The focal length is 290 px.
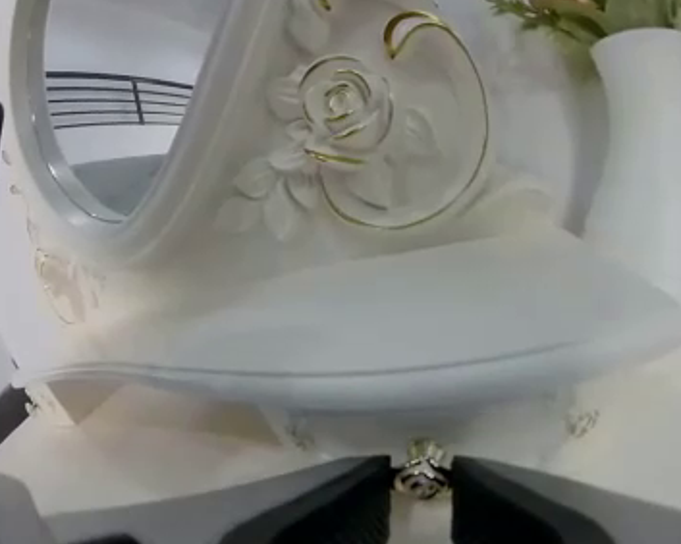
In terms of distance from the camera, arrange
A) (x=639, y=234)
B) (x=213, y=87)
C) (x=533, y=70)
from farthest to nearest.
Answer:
1. (x=213, y=87)
2. (x=533, y=70)
3. (x=639, y=234)

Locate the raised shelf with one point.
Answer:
(381, 334)

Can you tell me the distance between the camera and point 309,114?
185 millimetres

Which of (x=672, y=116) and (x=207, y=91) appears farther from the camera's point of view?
(x=207, y=91)

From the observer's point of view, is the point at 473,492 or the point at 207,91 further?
the point at 207,91

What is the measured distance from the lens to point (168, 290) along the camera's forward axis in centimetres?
30.7

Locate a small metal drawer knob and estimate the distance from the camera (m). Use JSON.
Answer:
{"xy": [423, 475], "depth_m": 0.089}

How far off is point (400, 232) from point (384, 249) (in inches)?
0.65

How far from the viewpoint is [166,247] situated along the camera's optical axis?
0.913ft

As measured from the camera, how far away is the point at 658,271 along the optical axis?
0.322 feet

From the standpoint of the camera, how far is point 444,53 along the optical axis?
14.7 centimetres

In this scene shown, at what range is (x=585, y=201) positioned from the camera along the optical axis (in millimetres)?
143

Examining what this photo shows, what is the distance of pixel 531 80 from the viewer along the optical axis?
0.142 metres

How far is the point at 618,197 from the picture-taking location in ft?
0.383

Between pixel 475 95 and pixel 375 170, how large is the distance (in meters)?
0.075

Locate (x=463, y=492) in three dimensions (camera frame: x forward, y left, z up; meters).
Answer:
(0.074, -0.037, -0.074)

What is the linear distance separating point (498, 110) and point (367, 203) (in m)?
0.101

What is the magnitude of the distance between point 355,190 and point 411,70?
81 mm

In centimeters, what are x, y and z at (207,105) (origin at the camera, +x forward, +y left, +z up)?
(20.4, 10.0, 11.9)
